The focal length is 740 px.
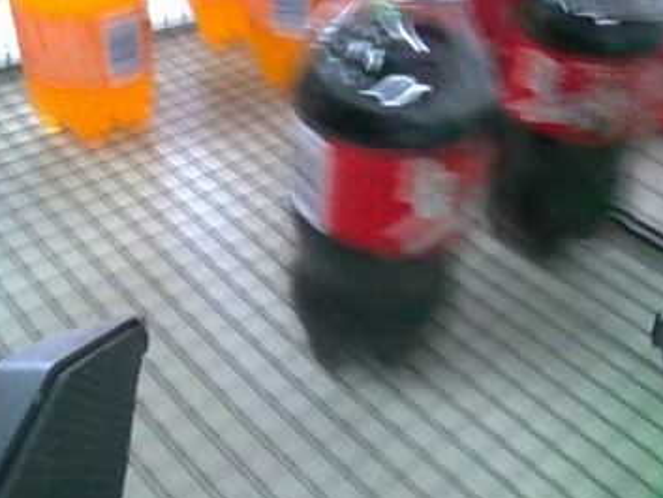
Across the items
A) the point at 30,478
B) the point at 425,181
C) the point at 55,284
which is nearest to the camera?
the point at 30,478

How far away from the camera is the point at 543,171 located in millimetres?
303

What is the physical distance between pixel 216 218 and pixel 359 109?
5.12 inches

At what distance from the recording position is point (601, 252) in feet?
1.08

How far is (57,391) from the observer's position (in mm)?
73

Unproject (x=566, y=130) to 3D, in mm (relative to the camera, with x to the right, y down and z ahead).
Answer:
(91, -46, 291)

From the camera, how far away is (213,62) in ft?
1.45

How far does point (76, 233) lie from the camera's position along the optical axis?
0.32m

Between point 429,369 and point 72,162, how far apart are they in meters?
0.20

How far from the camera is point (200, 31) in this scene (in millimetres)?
472

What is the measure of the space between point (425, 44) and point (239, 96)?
0.21 m

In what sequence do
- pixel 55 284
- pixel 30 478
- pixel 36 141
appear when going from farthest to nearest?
1. pixel 36 141
2. pixel 55 284
3. pixel 30 478

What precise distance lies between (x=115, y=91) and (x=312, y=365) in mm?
182

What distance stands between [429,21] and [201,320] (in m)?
0.14

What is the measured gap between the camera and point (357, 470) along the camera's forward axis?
9.35 inches

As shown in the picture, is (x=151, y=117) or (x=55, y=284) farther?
(x=151, y=117)

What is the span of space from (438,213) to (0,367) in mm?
191

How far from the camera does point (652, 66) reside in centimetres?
27.9

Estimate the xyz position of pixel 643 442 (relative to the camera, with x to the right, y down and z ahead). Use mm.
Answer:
(109, 67, 254)

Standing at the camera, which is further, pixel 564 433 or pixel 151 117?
pixel 151 117

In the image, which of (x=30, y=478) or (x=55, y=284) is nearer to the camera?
(x=30, y=478)

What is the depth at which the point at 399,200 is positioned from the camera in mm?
242

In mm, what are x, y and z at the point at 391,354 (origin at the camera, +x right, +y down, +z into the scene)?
(23, 39, 276)
